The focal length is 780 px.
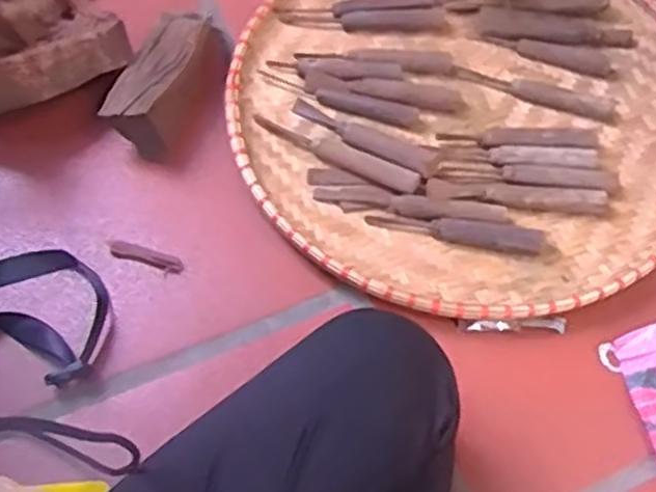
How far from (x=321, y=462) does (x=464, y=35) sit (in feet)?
1.830

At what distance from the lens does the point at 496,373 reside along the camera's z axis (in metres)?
0.720

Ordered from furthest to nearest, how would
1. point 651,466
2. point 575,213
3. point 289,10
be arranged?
point 289,10 → point 575,213 → point 651,466

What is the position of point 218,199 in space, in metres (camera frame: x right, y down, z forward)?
(-0.108, -0.046, 0.765)

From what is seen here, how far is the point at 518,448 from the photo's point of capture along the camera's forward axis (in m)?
0.696

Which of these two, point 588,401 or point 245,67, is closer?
point 588,401

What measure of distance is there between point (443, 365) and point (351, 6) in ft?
1.625

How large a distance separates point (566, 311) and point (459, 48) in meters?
0.337

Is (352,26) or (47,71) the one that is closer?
(47,71)

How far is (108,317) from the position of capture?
2.320 feet

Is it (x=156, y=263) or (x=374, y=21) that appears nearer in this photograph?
(x=156, y=263)

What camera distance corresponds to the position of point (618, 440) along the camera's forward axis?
27.34 inches

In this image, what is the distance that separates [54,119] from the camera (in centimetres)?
81.3

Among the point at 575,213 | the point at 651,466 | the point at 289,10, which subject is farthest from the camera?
the point at 289,10

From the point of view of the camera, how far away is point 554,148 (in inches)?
31.11

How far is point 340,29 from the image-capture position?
89.1 cm

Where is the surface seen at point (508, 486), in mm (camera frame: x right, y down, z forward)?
(157, 210, 685)

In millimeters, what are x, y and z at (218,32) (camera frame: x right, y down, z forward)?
(-122, -237, 860)

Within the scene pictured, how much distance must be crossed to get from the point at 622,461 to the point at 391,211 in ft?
1.012

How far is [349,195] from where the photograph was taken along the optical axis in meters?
0.788

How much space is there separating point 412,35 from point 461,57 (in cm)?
6.3

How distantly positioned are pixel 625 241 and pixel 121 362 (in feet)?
1.641

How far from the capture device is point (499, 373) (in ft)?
2.364
